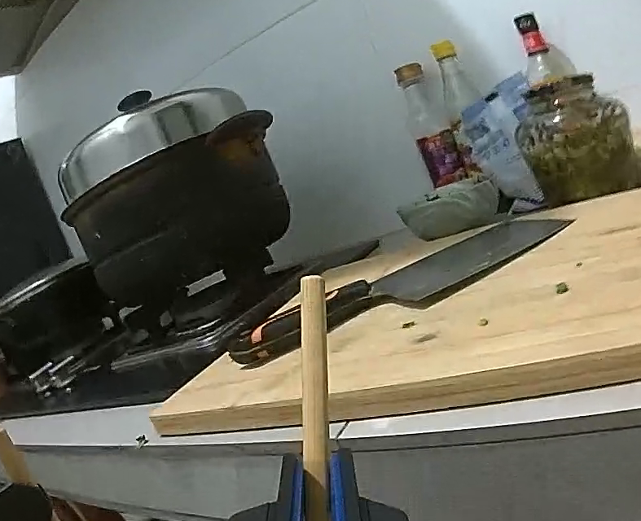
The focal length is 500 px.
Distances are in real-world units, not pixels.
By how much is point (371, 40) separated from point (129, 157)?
16.78 inches

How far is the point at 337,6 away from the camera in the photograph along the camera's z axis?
2.431 feet

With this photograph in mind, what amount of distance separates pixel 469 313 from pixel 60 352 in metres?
0.799

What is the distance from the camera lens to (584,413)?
0.180 meters

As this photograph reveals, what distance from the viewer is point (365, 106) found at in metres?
0.775

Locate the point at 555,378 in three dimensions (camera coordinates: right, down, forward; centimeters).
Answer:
(10.4, 4.8, 19.9)

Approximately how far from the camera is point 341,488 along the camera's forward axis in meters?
0.098

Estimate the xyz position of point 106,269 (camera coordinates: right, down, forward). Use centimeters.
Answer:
(-25.5, 0.5, 56.3)

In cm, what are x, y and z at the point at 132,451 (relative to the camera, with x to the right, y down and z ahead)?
(-14.9, 14.6, 35.2)

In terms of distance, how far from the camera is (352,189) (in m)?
0.828

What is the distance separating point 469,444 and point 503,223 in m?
0.312

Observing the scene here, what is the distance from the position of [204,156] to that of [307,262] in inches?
11.00

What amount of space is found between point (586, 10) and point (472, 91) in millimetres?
219

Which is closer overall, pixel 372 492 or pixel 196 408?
pixel 372 492

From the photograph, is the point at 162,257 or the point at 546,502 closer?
the point at 546,502

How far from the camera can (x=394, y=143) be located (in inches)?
30.36

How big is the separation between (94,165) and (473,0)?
0.562 metres

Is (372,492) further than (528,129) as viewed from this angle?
No

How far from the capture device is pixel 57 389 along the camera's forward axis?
2.161 ft

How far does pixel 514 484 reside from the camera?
203mm

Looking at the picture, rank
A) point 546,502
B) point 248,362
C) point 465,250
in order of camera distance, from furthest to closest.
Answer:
point 465,250
point 248,362
point 546,502

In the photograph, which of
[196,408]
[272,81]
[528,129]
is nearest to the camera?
[196,408]

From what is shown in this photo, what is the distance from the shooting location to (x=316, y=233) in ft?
2.907
